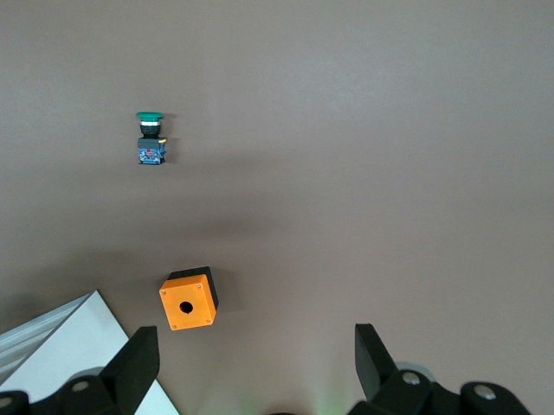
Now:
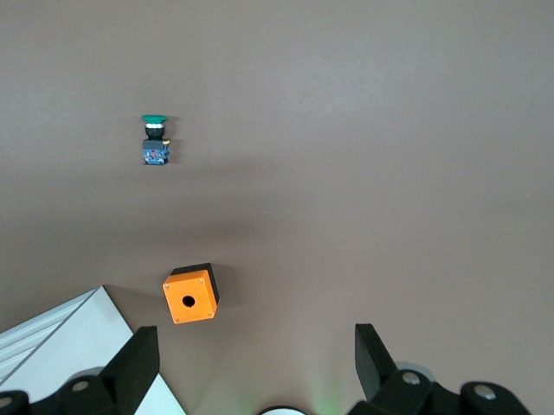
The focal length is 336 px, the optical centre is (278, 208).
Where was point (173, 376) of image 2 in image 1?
[171, 383]
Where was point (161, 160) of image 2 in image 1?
[157, 159]
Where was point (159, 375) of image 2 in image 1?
[157, 382]
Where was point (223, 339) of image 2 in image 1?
[223, 345]
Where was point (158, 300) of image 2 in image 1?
[155, 305]
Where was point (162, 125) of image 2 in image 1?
[158, 123]
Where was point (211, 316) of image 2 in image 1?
[210, 322]
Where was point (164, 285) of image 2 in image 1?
[161, 291]
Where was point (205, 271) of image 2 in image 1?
[203, 276]
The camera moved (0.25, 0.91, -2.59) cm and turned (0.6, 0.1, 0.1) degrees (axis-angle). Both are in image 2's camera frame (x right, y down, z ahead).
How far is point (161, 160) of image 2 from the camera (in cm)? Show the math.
Match in image 1: (157, 159)
Lens distortion: small
With the camera's turn undone = (157, 159) rotated by (-0.6, -0.1, -0.1) degrees = (156, 163)
Disparity in x = 156 - 161 = -5 px, too small to triangulate
Depth by eye ~ 54.4 cm
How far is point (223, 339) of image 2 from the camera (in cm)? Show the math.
Match in image 1: (223, 345)
Lens distortion: small
With the camera's turn undone = (223, 345) rotated by (-0.6, -0.1, -0.1) degrees = (222, 349)
Disparity in y = 349 - 339 = 10 px
Pixels from centre = 349 - 208 = 141 px
Depth = (focal length * move down - pixels from centre * move ahead) / disparity = (336 * 0.91 - 141 * (-2.59)) / 10 = (305.76 - (-365.19)) / 10 = 670.95 / 10 = 67.1 cm
